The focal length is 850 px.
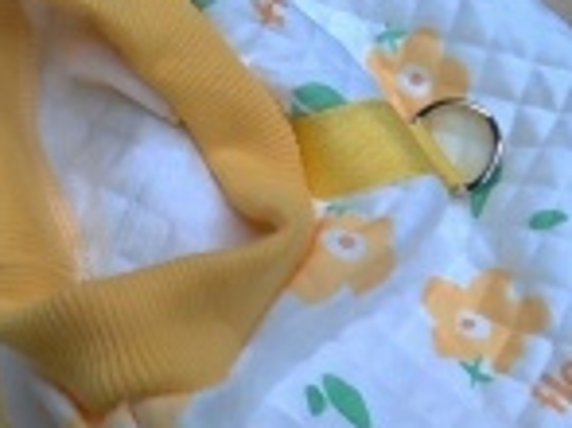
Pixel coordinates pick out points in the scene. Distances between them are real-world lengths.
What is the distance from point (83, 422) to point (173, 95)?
0.236 feet

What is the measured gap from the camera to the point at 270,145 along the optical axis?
17.9 cm

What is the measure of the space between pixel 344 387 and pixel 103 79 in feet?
0.275

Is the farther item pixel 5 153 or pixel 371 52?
pixel 371 52

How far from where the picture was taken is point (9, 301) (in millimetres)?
148

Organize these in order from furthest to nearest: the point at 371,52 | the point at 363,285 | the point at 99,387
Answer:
the point at 371,52, the point at 363,285, the point at 99,387

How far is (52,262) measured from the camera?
16.3 cm

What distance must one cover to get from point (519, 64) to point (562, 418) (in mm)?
82

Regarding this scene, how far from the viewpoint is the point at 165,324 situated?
0.469ft

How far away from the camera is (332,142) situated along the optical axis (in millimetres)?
184

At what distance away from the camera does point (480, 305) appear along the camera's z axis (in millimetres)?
169

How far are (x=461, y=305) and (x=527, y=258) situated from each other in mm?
18

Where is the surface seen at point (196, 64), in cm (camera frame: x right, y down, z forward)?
(-1.9, -3.1, 17.9)

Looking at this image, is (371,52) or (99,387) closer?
(99,387)

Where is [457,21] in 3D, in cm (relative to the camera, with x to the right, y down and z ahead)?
(3.9, -4.4, 20.3)

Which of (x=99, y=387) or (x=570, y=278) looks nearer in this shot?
(x=99, y=387)

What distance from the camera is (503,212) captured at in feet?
0.603

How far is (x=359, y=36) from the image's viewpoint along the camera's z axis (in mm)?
206

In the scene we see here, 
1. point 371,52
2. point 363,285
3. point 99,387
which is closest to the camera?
point 99,387

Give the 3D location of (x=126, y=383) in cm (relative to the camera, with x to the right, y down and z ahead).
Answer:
(-2.7, 2.9, 13.9)

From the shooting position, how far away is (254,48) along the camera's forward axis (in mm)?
191

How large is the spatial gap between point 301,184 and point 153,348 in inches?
2.02
